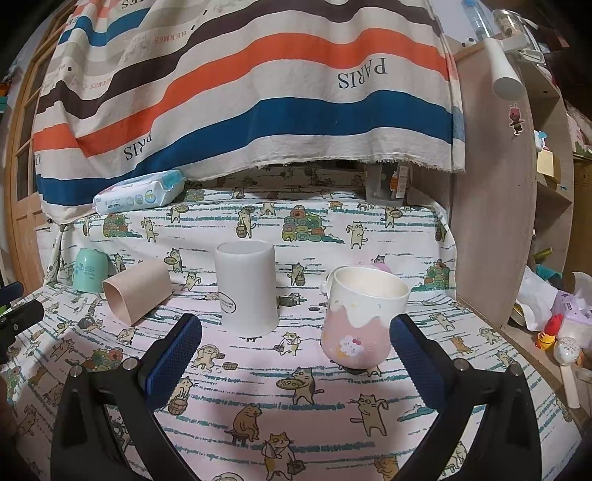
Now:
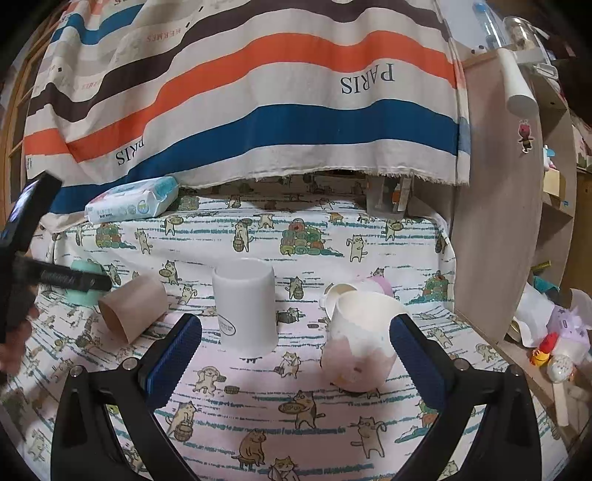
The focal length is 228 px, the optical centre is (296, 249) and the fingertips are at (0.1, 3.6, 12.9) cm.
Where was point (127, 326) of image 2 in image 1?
[130, 307]
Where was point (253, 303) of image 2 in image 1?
[254, 281]
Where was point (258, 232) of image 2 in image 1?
[261, 219]
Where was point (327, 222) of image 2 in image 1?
[327, 209]
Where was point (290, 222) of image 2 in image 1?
[291, 209]
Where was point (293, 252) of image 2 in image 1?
[294, 239]
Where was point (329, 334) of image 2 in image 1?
[329, 311]
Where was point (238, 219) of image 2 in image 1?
[242, 206]
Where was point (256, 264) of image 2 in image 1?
[257, 243]
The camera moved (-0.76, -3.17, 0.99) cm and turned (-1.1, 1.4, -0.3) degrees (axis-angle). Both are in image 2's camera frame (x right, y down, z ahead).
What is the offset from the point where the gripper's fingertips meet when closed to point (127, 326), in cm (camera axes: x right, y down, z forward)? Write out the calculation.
Same point in image 1: (130, 307)
Lens distortion: too large to triangulate
Estimated depth ~ 23.6 cm
Right of the camera ~ -23.1 cm
Down from the camera ~ 10.5 cm
Offset = (right, down, depth) - fingertips = (-23.1, 10.5, 23.6) - (0.1, 3.6, 12.9) = (-23.2, 6.9, 10.7) cm
Would closing now pinch that exact spot? no
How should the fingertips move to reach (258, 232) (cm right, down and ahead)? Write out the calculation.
Same point in image 1: (261, 219)
Lens distortion: small
Corrected for the turn = (261, 219) rotated by (1.1, -1.4, 0.3) degrees = (255, 214)
Disparity in y = 214 - 232 = -18 px
Pixels from centre = 214 - 249 = -35 px
Depth = (focal length * move down - pixels from centre * move ahead) / disparity = (228 * (-3.17) - (-35) * 0.99) / (-18) = (-722.76 - (-34.65)) / (-18) = -688.11 / (-18) = 38.2 cm
Right of the camera = (x - centre x) * depth / focal length = (258 - 296) * 38.2 / 228 = -6.4 cm
Down from the camera = (y - centre y) * depth / focal length = (232 - 249) * 38.2 / 228 = -2.8 cm
Offset = (right, down, depth) - fingertips = (-6.4, -2.8, 38.2) - (0.1, 3.6, 12.9) = (-6.5, -6.4, 25.3) cm
Would closing now pinch that exact spot? no
